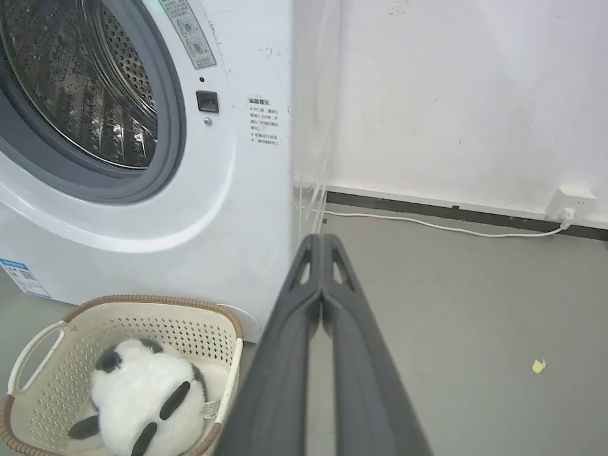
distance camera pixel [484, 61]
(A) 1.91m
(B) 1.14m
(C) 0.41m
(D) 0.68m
(D) 0.68m
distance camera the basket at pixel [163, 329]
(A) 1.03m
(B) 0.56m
(B) 0.56m
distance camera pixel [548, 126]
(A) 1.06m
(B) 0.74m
(B) 0.74m
